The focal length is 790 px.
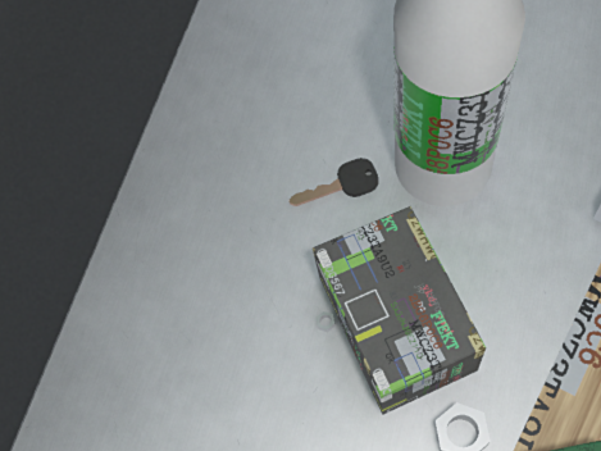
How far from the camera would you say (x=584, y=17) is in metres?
0.516

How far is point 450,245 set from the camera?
1.504ft

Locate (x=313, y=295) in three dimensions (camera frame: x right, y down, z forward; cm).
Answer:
(0.8, 4.0, 45.5)

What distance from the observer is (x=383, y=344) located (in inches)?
15.35

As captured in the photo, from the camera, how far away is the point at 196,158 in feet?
1.649

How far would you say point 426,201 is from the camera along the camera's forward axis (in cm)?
47.0

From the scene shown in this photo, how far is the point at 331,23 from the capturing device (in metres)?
0.536

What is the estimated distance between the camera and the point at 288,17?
1.778ft

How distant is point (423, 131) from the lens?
40.2 centimetres

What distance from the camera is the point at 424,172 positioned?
1.440 ft
